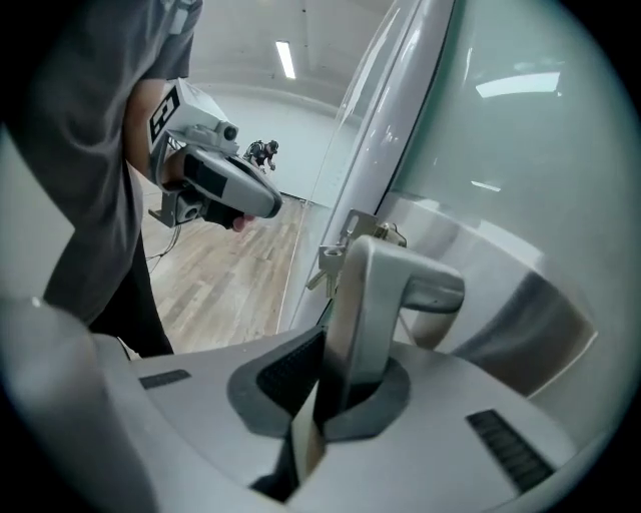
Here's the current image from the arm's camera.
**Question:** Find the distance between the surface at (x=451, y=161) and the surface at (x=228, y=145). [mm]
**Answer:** 207 mm

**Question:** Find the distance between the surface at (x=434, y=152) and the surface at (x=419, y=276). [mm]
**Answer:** 114 mm

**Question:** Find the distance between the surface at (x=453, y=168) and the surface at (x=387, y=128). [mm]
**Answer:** 86 mm

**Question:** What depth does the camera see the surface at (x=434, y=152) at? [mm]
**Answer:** 97 mm

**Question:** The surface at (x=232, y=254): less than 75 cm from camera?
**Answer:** No

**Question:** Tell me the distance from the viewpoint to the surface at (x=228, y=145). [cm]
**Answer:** 12.7 cm

